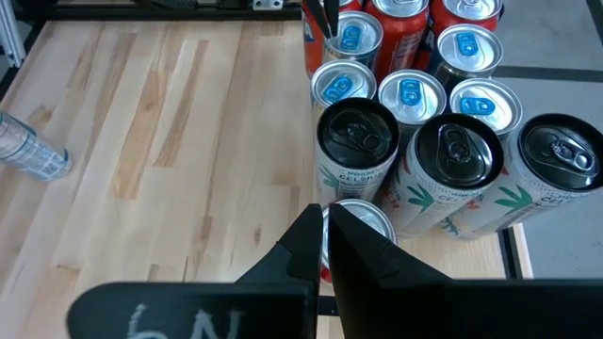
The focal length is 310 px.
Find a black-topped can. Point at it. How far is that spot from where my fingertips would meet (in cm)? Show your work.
Where the fingertips would meet: at (328, 221), depth ≈ 10.9 cm
Black-topped can: at (356, 131), depth ≈ 20.7 cm
Forward = object depth − fingertip depth = 20.7 − 10.9 = 9.8 cm
Right of the fingertips ≈ 2.9 cm
Down from the fingertips ≈ -4.4 cm
Distance = √(forward² + right² + down²) = √(9.8² + 2.9² + (-4.4)²) = 11.1 cm
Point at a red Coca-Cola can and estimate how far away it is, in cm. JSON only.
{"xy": [400, 14], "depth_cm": 28.8}
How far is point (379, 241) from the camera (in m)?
0.07
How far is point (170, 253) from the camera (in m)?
0.38
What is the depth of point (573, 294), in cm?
3.5
